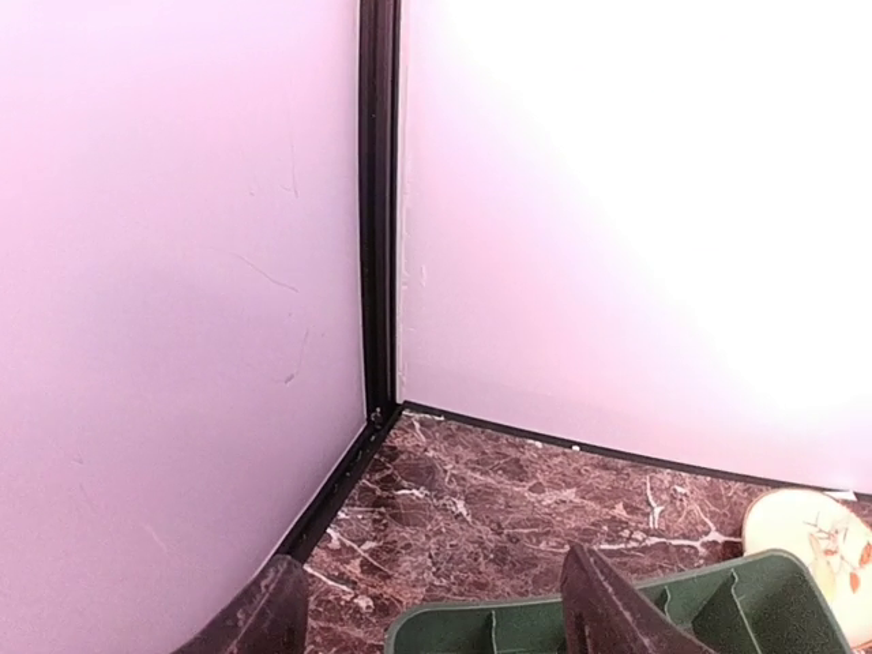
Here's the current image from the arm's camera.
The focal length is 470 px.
State whether the green divided bin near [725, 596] appears left or right of the gripper.
=> right
What distance along the pointing axis separates the jaws from the green divided bin (inches)?
=> 3.4
